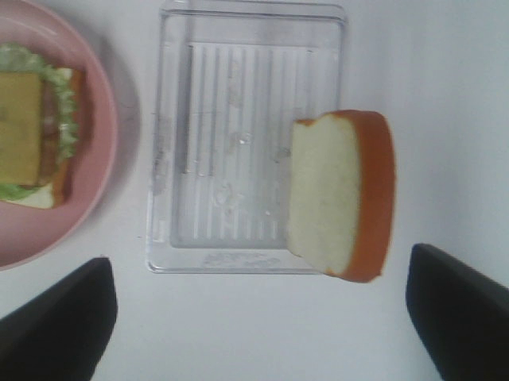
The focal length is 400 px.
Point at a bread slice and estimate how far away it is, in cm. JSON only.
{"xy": [338, 194], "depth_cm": 22.7}
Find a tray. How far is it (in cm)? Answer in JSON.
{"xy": [239, 143], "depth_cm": 32.8}
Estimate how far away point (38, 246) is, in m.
0.304
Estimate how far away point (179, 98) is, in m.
0.326
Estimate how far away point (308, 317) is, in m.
0.334
